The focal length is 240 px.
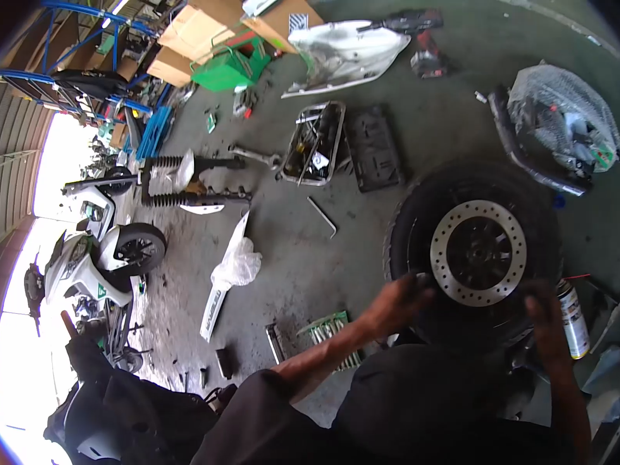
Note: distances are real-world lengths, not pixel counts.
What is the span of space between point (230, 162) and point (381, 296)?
86.8 cm

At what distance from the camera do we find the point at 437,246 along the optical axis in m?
0.445

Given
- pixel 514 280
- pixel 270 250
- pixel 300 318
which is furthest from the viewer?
pixel 270 250

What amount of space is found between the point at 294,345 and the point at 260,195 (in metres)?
0.575

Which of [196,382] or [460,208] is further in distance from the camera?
[196,382]

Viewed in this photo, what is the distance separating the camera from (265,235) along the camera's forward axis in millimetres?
879

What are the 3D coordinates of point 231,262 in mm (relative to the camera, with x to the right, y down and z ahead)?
(-282, 106, 817)

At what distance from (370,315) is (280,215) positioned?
1.920 ft

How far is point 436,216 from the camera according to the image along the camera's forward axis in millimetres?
476

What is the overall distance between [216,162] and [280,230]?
451 mm

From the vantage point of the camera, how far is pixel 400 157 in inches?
23.89

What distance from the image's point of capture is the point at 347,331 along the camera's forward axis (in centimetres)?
32.5

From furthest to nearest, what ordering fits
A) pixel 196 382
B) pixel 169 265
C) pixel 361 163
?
pixel 169 265 > pixel 196 382 > pixel 361 163

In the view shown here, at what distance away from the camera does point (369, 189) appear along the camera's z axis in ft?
2.123

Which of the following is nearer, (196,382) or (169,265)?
(196,382)

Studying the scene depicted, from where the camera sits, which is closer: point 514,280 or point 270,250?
point 514,280

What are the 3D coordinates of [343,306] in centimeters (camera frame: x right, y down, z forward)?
(9.6, 21.2, 66.0)

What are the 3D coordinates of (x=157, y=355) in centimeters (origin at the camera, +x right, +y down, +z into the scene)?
(-124.9, 97.9, 144.3)

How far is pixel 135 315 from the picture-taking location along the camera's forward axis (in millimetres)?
1849

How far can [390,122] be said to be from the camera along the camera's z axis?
63.7 centimetres

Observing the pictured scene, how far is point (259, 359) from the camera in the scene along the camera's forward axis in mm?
819

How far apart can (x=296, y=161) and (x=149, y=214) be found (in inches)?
69.20

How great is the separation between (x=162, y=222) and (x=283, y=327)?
1337 millimetres
